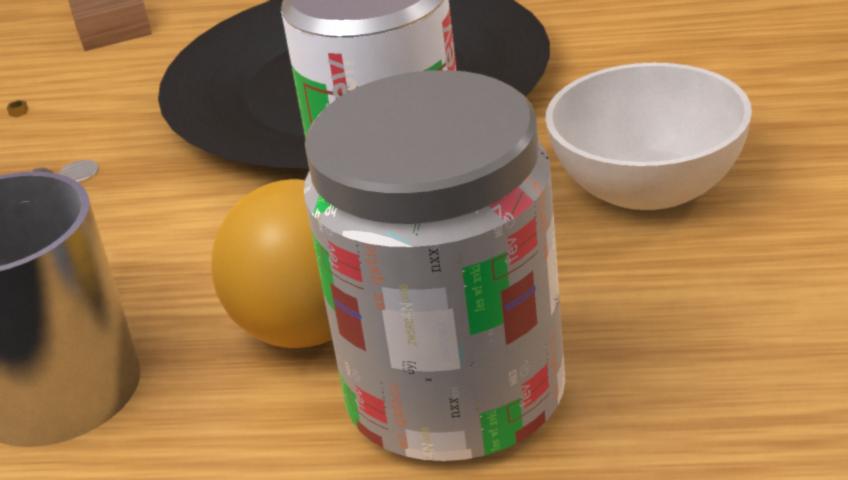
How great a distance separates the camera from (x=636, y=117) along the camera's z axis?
0.635 m

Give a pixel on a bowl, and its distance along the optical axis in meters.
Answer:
(649, 131), 0.634 meters

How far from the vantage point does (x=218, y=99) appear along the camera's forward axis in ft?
2.332

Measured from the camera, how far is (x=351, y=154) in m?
0.436

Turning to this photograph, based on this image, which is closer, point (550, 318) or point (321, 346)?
point (550, 318)

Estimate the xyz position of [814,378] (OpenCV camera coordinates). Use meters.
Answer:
(0.144, 0.051, 0.500)

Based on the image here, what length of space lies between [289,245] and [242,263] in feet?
0.065

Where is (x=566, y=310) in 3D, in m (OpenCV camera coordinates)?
(0.058, 0.029, 0.549)

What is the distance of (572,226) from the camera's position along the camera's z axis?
0.596m

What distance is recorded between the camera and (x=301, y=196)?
519mm

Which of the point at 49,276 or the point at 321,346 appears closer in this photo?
the point at 49,276

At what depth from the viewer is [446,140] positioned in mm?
436

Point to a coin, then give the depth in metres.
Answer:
[80,170], 0.682 metres

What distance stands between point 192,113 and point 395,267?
0.969ft

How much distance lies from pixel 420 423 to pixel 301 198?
0.103m

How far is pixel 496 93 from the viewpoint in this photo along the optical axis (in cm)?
45.8

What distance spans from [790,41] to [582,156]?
0.201 metres

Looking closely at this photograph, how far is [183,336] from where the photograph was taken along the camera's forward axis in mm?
564
